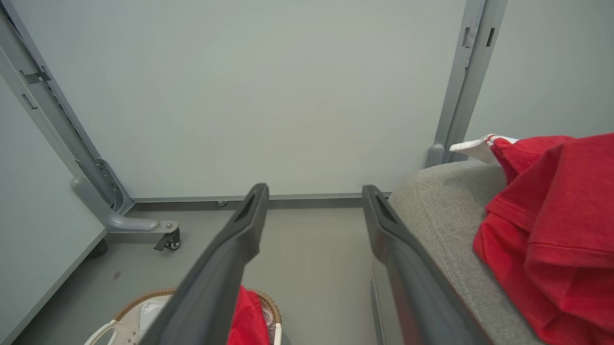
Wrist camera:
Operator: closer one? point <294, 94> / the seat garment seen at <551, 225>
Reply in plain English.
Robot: In this photo, of point <294, 94> and the seat garment seen at <551, 225>, the one closer to the camera is the seat garment seen at <551, 225>.
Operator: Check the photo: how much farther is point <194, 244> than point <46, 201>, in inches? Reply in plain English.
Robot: The distance from the camera to point <194, 244> exceeds that to point <46, 201> by 7 inches.
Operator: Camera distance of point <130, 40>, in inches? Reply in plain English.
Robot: From where the picture was taken, point <130, 40> is about 20 inches away.
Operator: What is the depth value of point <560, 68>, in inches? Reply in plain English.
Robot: Point <560, 68> sits 19 inches from the camera.
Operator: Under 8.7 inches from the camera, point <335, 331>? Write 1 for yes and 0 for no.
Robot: 0
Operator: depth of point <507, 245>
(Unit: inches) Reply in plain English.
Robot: In camera coordinates, point <507, 245> has a depth of 8 inches.
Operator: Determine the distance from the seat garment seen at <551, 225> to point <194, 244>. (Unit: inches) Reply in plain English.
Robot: Between the seat garment seen at <551, 225> and point <194, 244>, the distance is 30 inches.
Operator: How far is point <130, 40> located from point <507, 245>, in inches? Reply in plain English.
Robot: The direct distance between point <130, 40> and point <507, 245> works out to 29 inches.
